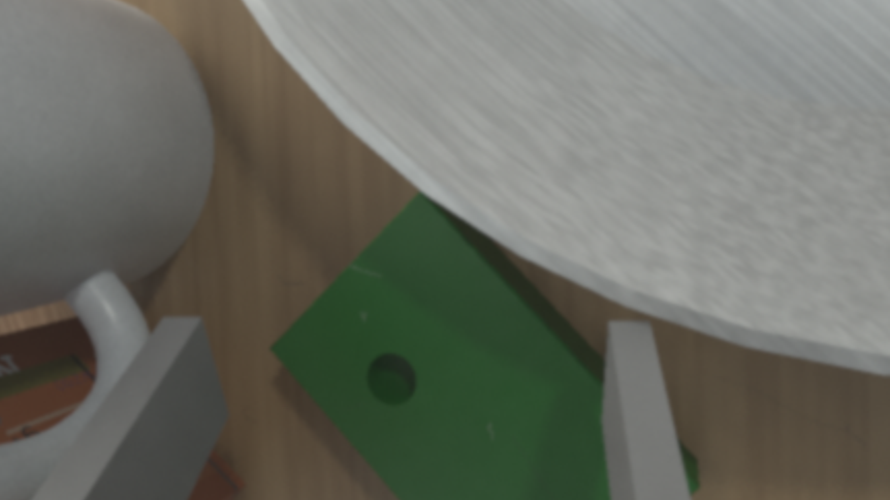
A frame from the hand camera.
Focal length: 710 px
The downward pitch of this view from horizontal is 71°.
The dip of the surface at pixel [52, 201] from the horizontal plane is 89°.
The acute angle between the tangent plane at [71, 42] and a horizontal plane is 88°.
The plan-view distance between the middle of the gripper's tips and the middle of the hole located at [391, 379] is 1.5 cm.
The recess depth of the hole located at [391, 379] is 0.6 cm.
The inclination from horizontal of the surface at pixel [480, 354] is 0°.
